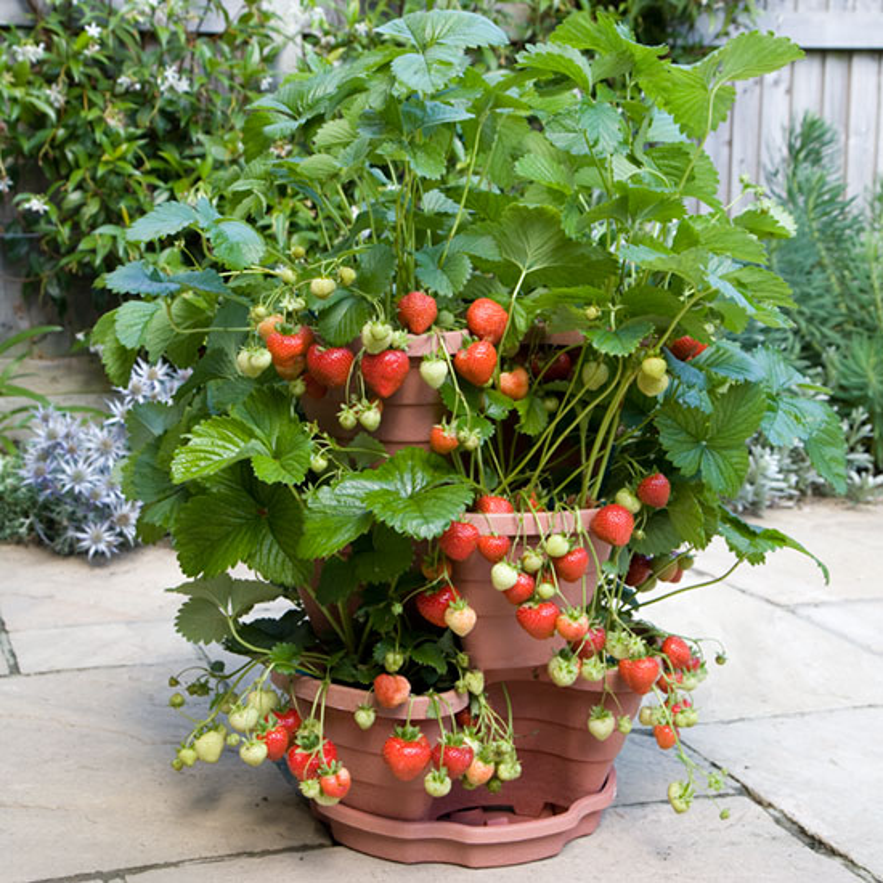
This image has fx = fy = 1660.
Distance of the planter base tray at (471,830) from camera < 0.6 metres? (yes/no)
No.
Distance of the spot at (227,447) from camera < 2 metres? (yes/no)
Yes.
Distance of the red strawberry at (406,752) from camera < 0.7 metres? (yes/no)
No.
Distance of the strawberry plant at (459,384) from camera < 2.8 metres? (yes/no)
Yes.
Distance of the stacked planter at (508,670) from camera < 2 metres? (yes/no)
Yes.
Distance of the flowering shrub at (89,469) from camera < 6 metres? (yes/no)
Yes.
